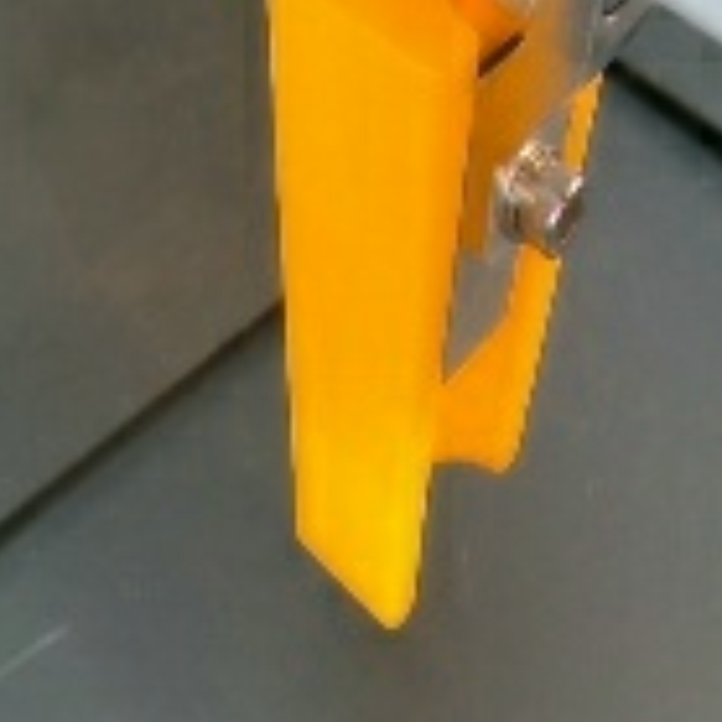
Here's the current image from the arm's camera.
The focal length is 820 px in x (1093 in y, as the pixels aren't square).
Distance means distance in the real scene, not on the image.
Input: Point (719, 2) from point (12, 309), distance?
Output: 8.0 in
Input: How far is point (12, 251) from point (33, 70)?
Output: 1.5 in
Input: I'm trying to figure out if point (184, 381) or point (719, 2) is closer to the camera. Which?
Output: point (719, 2)
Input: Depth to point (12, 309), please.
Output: 9.0 in
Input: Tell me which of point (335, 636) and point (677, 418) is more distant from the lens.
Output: point (677, 418)
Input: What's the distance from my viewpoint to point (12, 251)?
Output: 9.0 in
